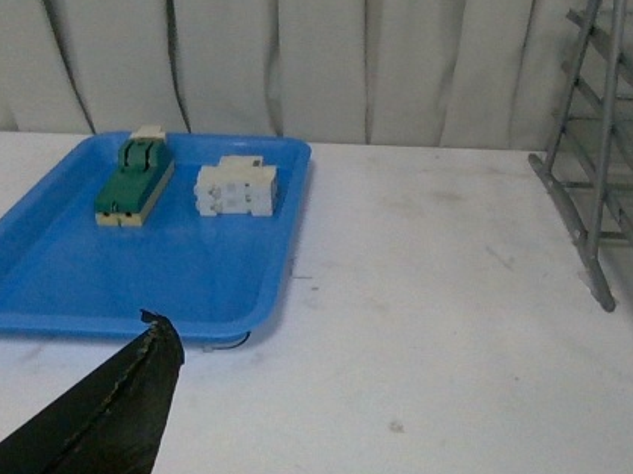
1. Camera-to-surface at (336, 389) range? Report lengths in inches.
Roughly 17.0 inches.
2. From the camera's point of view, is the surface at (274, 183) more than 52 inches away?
No.
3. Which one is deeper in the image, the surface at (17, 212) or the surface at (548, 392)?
The surface at (17, 212).
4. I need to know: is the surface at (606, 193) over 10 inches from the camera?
Yes.
